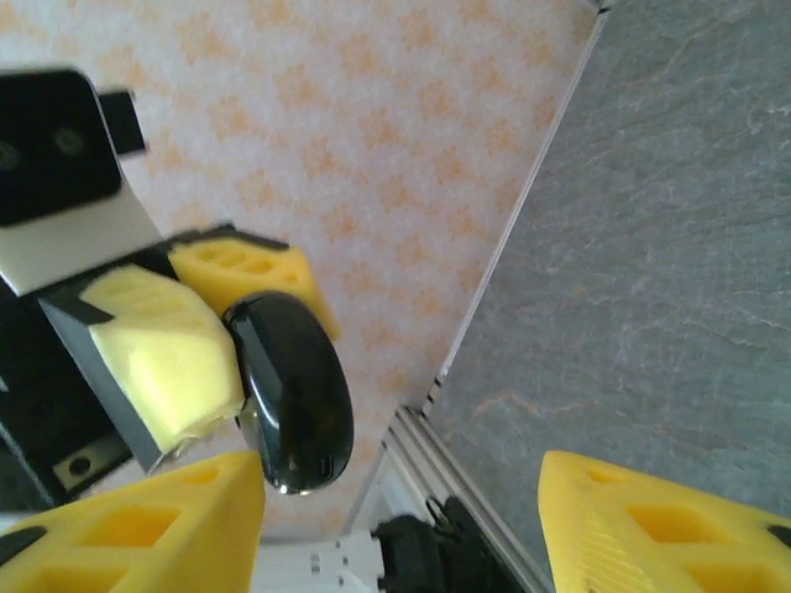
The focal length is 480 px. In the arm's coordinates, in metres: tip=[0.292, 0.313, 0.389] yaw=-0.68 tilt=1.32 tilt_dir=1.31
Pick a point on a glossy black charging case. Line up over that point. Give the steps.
Glossy black charging case: at (291, 395)
Spot straight below the gripper: right of the image
Error right in the image ≈ -0.009 m
Error up in the image ≈ 0.014 m
Image right, in the arm's axes = (cos(yaw), sin(yaw)) = (cos(-0.68), sin(-0.68)) = (0.778, -0.629)
Image up, in the arm's axes = (-sin(yaw), cos(yaw)) = (0.629, 0.778)
Move = error right · image right + error up · image up = -0.009 · (0.778, -0.629) + 0.014 · (0.629, 0.778) = (0.002, 0.017) m
New position = tip + move = (0.292, 0.313) + (0.002, 0.017) = (0.294, 0.330) m
Length of the move = √(0.002² + 0.017²) = 0.017 m
Lined up already (within 0.02 m)? 0.017 < 0.02, so yes
